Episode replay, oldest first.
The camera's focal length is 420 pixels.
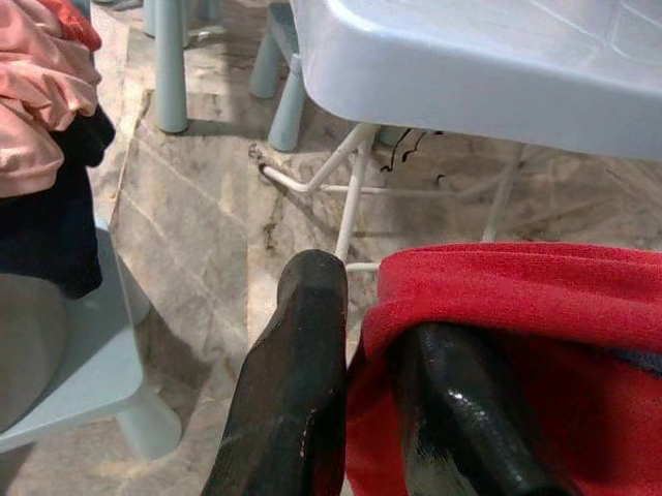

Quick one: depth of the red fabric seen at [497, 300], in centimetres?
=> 6 centimeters
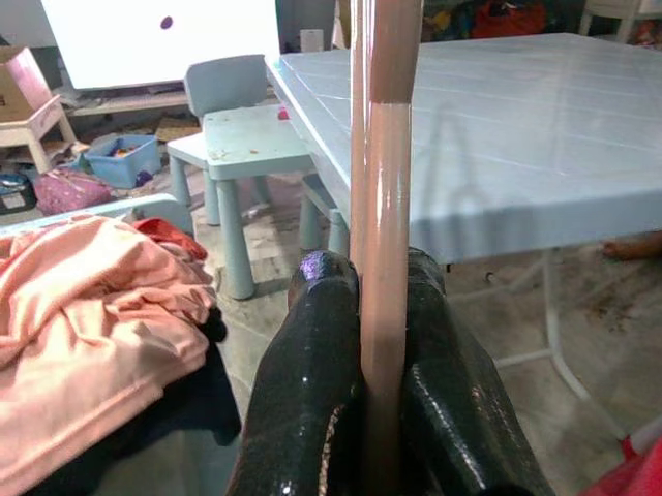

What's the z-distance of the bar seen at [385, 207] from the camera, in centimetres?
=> 7 centimeters
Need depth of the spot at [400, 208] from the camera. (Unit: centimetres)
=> 7 centimeters
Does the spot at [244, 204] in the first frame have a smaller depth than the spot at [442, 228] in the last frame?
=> No
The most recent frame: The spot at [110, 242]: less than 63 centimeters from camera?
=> Yes
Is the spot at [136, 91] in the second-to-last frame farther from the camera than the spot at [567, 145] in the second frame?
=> Yes
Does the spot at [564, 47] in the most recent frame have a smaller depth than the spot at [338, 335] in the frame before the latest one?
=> No
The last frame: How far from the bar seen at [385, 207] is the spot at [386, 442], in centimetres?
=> 4 centimeters
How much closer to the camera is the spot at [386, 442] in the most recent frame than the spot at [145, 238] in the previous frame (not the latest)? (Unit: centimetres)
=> 82 centimeters
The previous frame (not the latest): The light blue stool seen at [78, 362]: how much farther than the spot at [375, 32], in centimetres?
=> 30 centimeters
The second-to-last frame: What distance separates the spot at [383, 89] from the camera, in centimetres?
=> 19 centimeters
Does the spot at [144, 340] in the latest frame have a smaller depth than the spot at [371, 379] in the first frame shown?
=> No
